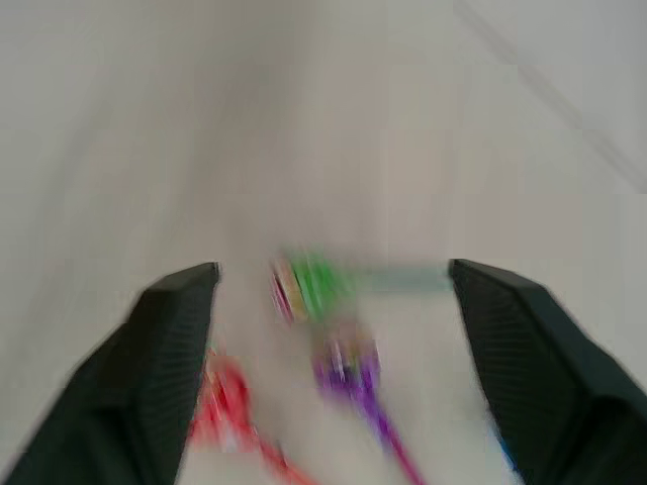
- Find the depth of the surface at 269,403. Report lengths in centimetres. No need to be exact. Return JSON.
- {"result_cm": 15}
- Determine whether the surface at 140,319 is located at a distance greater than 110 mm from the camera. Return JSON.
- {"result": false}
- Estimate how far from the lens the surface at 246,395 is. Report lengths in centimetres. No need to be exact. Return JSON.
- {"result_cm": 15}
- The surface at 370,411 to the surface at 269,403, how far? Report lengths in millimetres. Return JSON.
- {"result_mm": 39}
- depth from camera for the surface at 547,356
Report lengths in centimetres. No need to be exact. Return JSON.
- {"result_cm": 6}
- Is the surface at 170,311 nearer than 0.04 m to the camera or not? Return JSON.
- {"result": false}
